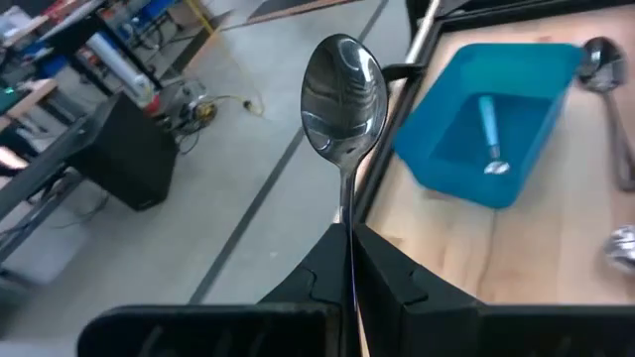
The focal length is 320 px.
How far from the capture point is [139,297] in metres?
1.680

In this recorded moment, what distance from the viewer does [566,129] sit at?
0.342m

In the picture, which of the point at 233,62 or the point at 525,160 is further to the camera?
the point at 233,62

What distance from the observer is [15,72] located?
220.4 cm

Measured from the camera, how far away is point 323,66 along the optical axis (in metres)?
0.105

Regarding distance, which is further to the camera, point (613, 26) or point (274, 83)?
point (274, 83)

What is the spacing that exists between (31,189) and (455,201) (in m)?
2.512

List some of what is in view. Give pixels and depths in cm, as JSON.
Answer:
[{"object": "blue-handled spoon", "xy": [488, 134], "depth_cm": 37.2}, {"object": "silver spoon", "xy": [342, 94], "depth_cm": 10.3}]

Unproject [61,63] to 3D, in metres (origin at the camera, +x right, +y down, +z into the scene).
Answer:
(-2.131, -0.966, 2.612)

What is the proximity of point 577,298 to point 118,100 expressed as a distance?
2.447m

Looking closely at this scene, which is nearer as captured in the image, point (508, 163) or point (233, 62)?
point (508, 163)

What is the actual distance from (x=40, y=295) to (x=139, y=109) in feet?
4.471

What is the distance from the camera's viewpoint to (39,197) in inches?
98.72

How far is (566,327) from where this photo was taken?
3.6 centimetres

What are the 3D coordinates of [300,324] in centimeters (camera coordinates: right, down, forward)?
(-0.2, 1.6, 3.5)

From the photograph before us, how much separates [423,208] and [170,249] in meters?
1.788

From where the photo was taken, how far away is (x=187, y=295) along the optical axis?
1.554 meters

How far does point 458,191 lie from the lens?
1.097 ft
